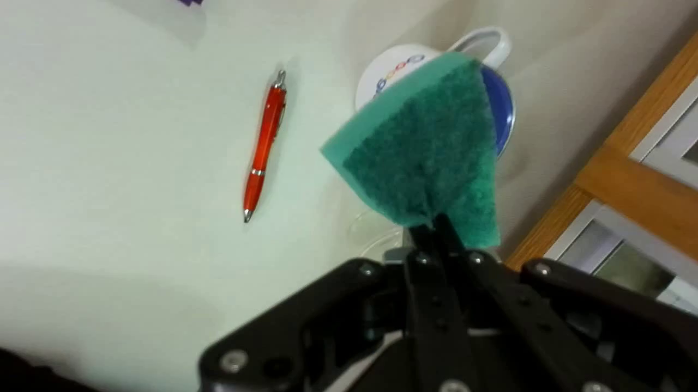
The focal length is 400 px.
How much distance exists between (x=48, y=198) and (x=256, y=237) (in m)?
0.164

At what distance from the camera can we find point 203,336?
0.424 metres

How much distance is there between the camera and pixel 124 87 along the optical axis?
0.282 metres

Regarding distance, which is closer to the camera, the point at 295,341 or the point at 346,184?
the point at 295,341

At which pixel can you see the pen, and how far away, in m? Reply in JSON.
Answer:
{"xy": [266, 142], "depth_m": 0.323}

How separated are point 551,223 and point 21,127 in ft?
1.466

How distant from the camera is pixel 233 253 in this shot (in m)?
0.381

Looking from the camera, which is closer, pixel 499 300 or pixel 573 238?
pixel 499 300

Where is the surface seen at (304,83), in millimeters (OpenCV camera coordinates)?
(-38, -90, 315)

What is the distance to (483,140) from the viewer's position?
0.484 feet

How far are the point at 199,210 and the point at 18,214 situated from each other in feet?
0.425

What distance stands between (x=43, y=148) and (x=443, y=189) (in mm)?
292

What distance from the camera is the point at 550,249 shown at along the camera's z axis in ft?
1.304

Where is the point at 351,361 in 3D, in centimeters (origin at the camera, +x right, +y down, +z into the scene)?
(0.0, 4.7, 11.5)

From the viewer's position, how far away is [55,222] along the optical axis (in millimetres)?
318

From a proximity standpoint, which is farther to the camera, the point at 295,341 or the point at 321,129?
the point at 321,129

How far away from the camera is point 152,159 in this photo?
0.314 metres

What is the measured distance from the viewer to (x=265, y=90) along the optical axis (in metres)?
0.311
